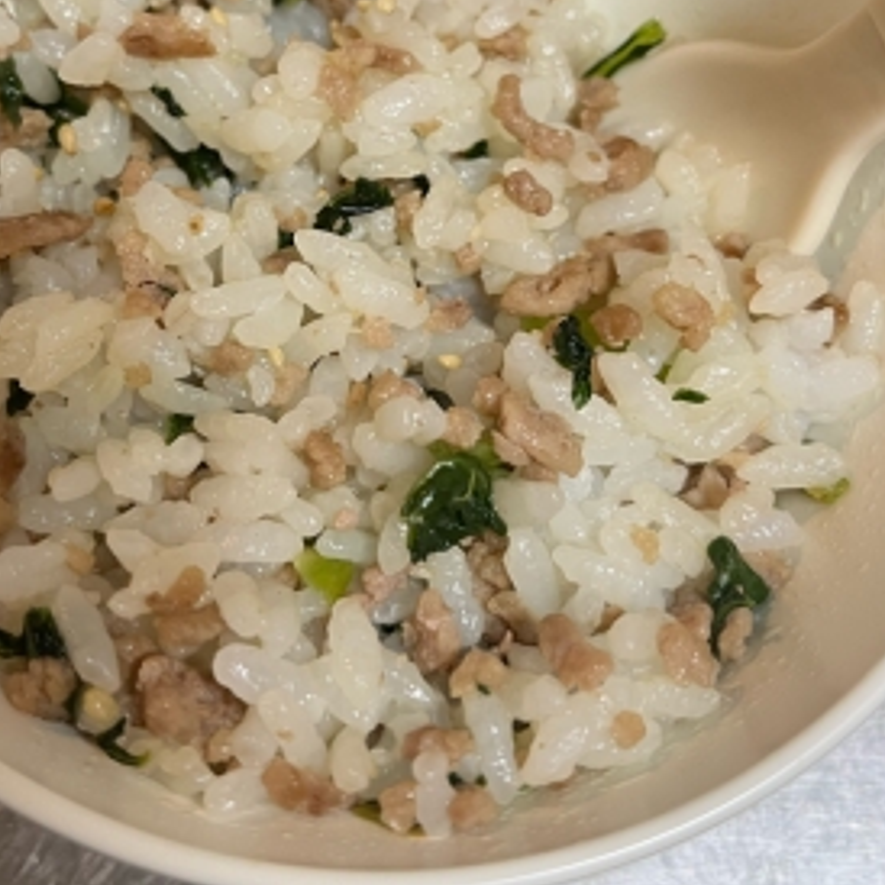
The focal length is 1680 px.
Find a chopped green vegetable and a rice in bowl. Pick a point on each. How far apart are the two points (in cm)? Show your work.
Chopped green vegetable: pixel (453, 502), depth ≈ 14.1 cm
Rice in bowl: pixel (327, 343), depth ≈ 14.6 cm
Gap in the image plane ≈ 1.7 cm
Depth gap = 14.6 − 14.1 = 0.5 cm
Distance = √(gap in the image plane² + depth gap²) = √(1.7² + 0.5²) = 1.8 cm
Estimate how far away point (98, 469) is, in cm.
14.1
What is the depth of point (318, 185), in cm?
15.9
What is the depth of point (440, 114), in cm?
15.7
